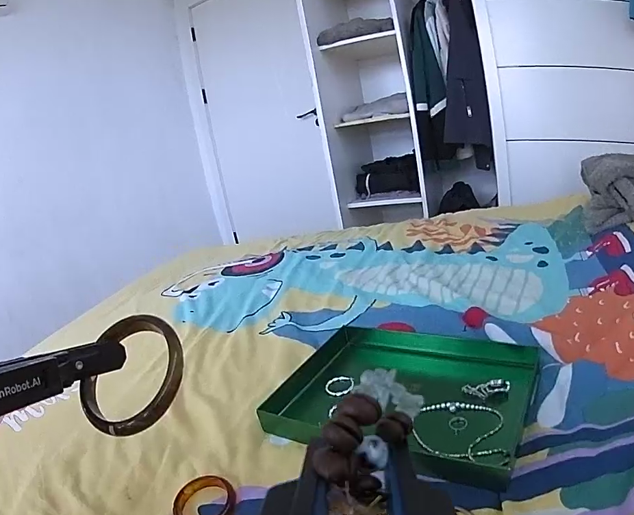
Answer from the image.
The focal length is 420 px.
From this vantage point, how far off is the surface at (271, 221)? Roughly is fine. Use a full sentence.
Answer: The distance between the lens and the surface at (271, 221) is 2.8 m.
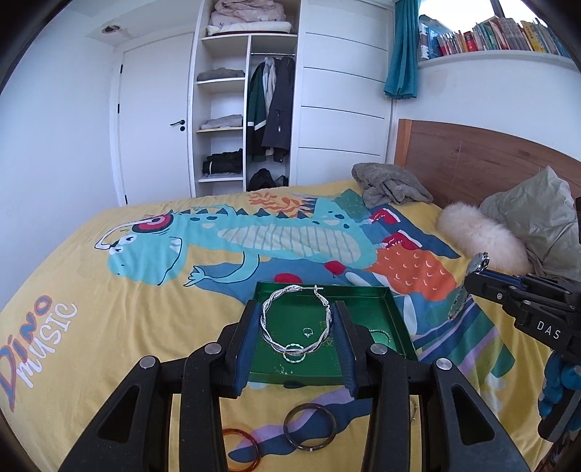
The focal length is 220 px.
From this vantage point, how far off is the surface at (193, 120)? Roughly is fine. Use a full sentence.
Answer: The distance between the lens and the surface at (193, 120) is 1.3 m.
